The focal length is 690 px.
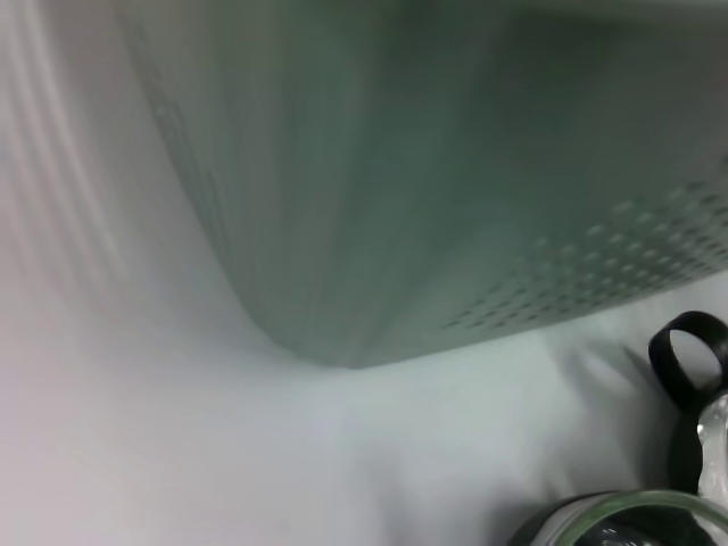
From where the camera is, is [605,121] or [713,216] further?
[713,216]

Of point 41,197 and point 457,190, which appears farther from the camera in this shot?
point 41,197

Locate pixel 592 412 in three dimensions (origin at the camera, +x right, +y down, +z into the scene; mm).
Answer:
(80, 45, 236)

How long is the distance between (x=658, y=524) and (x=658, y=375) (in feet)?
0.19

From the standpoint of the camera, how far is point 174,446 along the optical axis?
21.3 centimetres

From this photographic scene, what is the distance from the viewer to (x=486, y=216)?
0.353 feet

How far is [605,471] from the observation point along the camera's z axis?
0.23 meters

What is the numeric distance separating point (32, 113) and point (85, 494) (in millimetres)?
129

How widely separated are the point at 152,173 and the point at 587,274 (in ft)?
0.49

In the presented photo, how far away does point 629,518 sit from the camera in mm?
202

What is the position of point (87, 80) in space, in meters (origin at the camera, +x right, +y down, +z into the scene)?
(-0.095, -0.070, 0.247)

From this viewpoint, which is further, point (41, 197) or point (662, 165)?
point (41, 197)

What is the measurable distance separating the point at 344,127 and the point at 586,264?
0.300ft

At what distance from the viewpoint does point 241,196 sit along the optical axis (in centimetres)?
12.4

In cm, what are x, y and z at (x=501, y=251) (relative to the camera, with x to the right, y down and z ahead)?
(2.7, -0.5, 12.7)

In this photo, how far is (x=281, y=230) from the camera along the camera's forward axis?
121 millimetres

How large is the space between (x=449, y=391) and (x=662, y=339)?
0.244 feet

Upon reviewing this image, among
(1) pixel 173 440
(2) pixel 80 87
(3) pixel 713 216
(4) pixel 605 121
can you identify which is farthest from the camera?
(2) pixel 80 87

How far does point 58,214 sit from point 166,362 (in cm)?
6.2

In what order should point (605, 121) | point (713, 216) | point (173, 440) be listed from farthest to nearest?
point (173, 440), point (713, 216), point (605, 121)

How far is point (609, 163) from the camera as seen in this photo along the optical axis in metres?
0.10

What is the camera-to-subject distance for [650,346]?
24.3 centimetres

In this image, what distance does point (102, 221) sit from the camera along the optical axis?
0.760 ft
